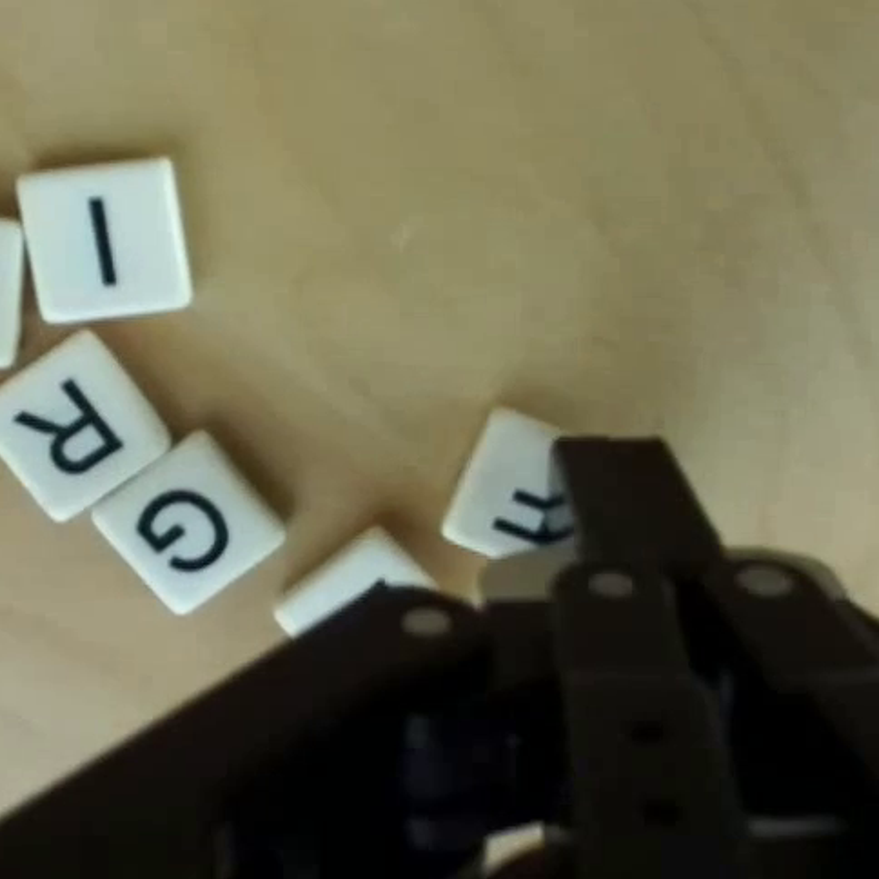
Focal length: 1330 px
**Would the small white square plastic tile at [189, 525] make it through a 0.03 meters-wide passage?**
yes

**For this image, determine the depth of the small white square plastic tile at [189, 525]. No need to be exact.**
The depth is 7 inches.

